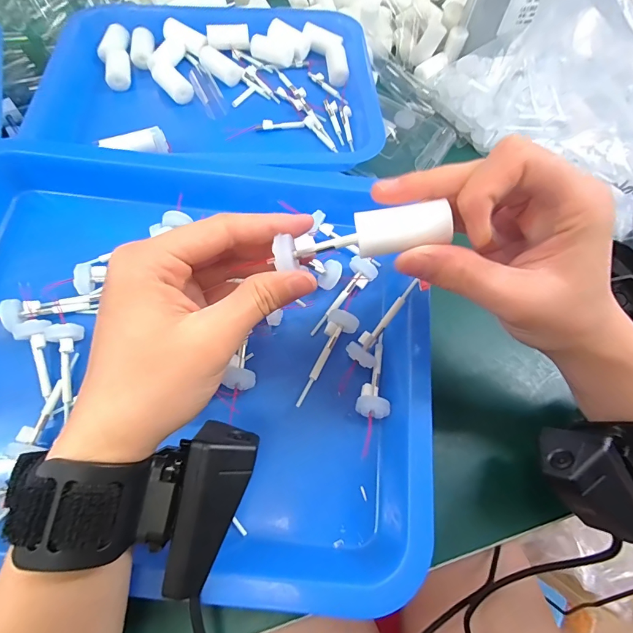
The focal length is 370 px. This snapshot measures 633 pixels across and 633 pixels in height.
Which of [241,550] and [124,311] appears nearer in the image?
[124,311]

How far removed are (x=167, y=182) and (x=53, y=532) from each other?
0.229 m

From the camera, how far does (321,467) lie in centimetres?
23.3

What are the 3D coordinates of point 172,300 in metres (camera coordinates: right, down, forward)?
(-0.058, -0.006, 0.149)

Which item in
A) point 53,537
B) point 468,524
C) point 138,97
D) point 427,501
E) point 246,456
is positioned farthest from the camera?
point 138,97

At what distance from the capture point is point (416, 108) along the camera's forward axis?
0.380 metres

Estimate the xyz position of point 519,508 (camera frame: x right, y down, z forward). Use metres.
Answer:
(0.124, 0.117, 0.227)

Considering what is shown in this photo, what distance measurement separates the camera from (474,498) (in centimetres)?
23.3

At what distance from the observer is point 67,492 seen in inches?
5.14

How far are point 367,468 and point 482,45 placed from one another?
458 millimetres

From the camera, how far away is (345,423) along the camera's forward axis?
0.782 ft

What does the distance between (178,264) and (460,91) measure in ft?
1.176

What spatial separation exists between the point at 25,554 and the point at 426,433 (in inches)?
7.18

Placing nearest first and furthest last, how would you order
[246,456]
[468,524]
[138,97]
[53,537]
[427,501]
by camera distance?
1. [53,537]
2. [246,456]
3. [427,501]
4. [468,524]
5. [138,97]

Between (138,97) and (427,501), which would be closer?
(427,501)

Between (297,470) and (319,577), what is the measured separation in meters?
0.057

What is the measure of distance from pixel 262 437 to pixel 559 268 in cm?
18.6

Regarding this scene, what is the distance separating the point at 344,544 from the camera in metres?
0.213

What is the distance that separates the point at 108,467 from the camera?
5.44 inches

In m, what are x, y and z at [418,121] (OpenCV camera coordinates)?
(0.102, -0.195, 0.372)

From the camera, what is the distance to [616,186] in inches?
10.28

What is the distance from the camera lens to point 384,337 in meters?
0.254

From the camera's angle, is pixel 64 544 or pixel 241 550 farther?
pixel 241 550
